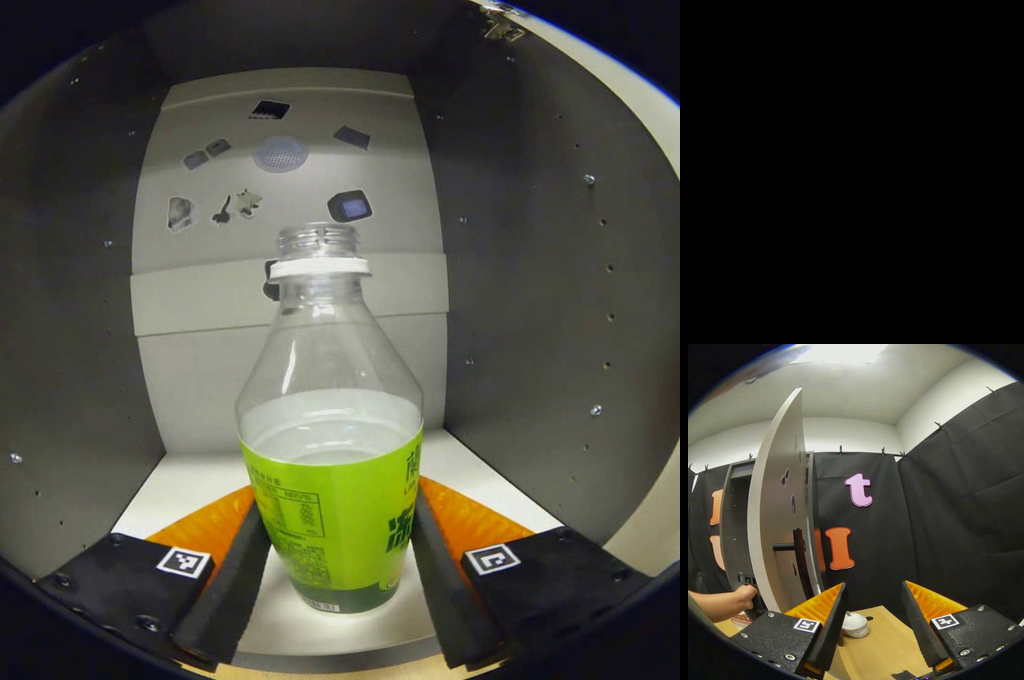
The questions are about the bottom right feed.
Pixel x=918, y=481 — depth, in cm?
113.1 centimeters

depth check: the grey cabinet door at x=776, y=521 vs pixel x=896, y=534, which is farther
pixel x=896, y=534

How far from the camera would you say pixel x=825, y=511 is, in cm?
95.0 centimeters

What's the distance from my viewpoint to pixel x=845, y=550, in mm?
897 millimeters

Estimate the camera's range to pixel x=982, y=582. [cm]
51.5 centimeters

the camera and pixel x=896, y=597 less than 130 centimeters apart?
yep

